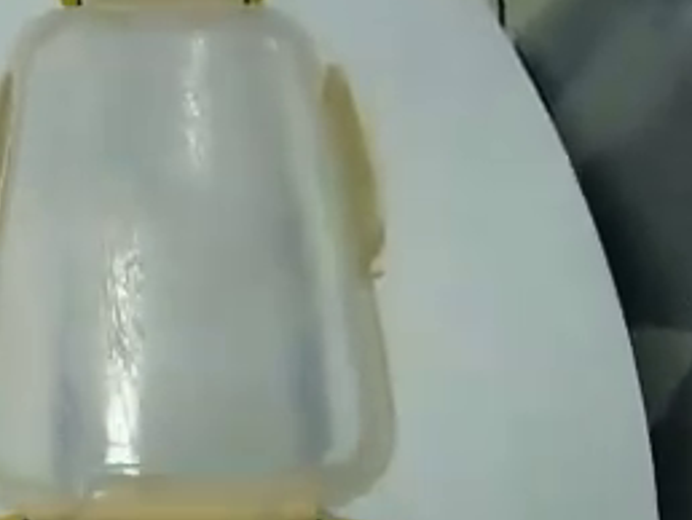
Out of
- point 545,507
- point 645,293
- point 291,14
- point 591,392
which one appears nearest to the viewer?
point 545,507

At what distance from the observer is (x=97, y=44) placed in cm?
18.5

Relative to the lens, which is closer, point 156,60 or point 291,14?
point 156,60

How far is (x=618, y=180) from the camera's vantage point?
0.377 metres

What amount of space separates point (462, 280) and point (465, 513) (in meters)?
0.110

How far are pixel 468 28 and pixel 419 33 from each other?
42mm

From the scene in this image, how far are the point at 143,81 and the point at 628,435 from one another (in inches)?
10.97

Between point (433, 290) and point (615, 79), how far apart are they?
0.696 feet

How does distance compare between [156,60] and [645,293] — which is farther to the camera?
[645,293]

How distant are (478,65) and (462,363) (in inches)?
7.92

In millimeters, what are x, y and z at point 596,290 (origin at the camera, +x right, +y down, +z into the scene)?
(141, 16, 293)

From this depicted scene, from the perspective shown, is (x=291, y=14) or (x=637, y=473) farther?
(x=291, y=14)

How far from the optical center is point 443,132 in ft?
1.052

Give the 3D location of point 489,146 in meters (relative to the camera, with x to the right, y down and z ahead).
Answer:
(0.087, -0.065, 0.323)

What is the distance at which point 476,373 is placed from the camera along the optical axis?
25.7 centimetres

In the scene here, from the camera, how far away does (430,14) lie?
0.373 meters

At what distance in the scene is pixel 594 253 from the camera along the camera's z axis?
0.304 metres

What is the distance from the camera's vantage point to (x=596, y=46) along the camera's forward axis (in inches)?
13.42

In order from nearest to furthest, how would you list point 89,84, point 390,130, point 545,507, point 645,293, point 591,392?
point 89,84 → point 545,507 → point 591,392 → point 390,130 → point 645,293

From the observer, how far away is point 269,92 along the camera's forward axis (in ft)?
0.655

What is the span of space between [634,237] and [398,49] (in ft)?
0.742

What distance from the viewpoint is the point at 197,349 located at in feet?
0.625

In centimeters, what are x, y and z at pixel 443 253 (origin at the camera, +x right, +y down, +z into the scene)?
(5.0, -0.3, 28.2)
